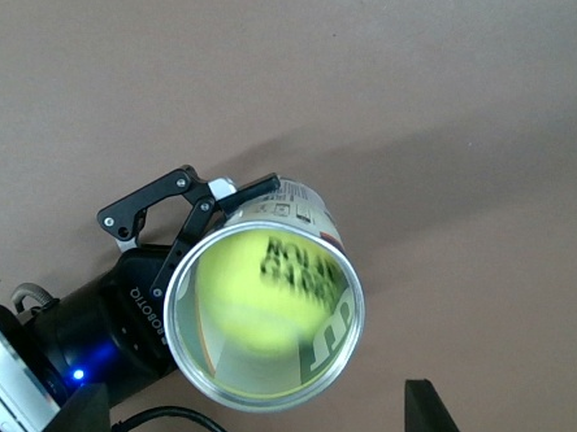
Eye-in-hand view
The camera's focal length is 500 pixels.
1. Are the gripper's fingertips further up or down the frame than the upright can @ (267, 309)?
down
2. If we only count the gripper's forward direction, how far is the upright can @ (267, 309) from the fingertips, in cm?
5.1 centimetres
